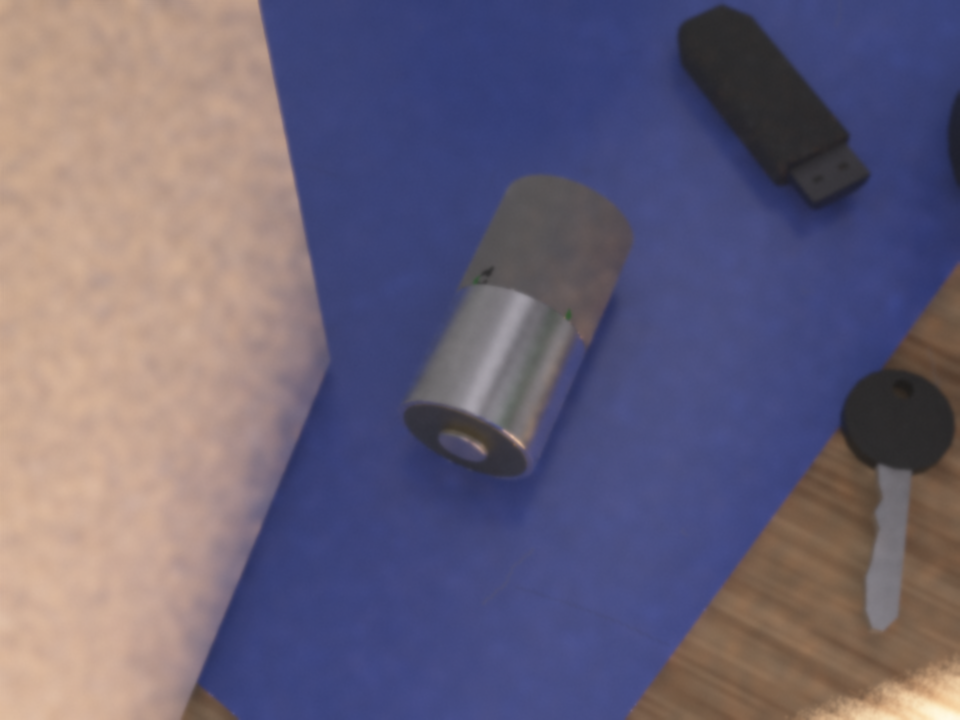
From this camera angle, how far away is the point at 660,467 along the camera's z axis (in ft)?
0.814

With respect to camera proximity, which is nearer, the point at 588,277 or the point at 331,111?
the point at 588,277

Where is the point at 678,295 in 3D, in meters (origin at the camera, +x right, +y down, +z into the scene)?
(0.039, -0.013, 0.264)

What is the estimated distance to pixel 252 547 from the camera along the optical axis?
0.241 metres

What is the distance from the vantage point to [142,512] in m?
0.178

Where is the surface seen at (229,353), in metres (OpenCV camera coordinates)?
(-0.036, -0.001, 0.194)

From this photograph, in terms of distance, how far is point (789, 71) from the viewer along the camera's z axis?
10.92 inches

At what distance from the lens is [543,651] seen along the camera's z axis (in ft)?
0.764

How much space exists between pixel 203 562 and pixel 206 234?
0.205ft

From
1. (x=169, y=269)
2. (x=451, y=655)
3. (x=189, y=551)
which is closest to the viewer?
(x=169, y=269)

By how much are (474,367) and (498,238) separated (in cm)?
2.8

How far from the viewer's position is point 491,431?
22.7cm

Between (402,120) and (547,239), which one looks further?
(402,120)

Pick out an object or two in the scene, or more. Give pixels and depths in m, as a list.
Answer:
- battery [518, 327]: 0.232 m

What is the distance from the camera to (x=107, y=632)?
0.584 feet

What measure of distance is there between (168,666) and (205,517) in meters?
0.024

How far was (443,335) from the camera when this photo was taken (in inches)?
9.28
